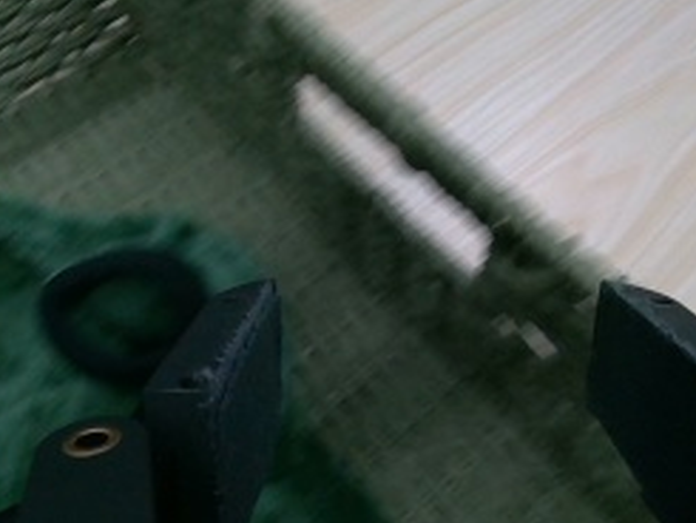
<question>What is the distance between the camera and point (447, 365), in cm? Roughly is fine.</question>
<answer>about 23 cm</answer>
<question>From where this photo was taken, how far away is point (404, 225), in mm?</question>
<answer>about 185 mm</answer>
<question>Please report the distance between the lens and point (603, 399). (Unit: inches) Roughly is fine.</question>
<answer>about 4 in</answer>
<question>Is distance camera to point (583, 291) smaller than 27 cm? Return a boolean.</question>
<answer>true</answer>
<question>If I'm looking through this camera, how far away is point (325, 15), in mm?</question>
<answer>about 336 mm</answer>
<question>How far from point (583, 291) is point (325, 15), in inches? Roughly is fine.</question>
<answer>about 10 in</answer>
